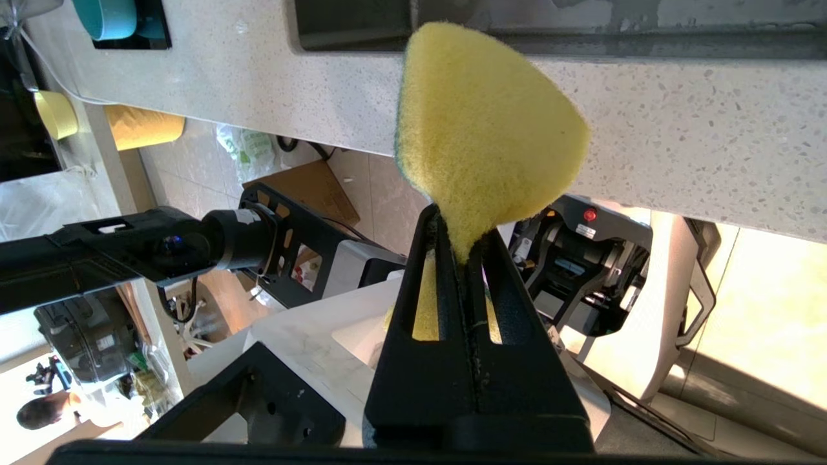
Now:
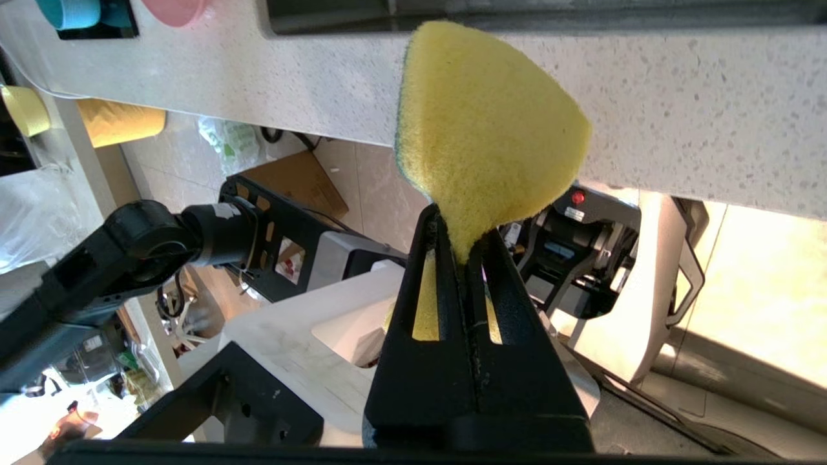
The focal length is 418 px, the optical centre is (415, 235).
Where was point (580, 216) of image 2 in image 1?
[591, 233]
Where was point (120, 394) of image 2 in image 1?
[128, 394]
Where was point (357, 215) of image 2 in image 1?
[369, 225]
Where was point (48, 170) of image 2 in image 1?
[73, 172]
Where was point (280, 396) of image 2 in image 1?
[304, 395]
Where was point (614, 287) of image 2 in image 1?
[623, 305]
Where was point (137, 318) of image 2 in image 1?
[149, 319]
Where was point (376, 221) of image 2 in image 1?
[387, 232]
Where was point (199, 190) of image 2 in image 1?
[213, 195]
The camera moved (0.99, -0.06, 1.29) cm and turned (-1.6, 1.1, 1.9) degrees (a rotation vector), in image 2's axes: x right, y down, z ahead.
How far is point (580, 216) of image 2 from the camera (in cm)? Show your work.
Same point in image 1: (591, 233)
Lens distortion: small
With the camera's turn undone = (591, 233) rotated by (1.6, -1.1, -1.9) degrees = (581, 216)
Disparity in x = 581 - 580 = 1 px, too small to triangulate
Depth by eye ~ 97.8 cm
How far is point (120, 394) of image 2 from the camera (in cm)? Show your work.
Same point in image 1: (128, 394)
Lens distortion: small
With the camera's turn undone = (128, 394) rotated by (1.6, -1.1, -1.9) degrees = (124, 392)
Disparity in x = 124 - 120 = 4 px, too small to triangulate
Depth by eye ~ 148.2 cm
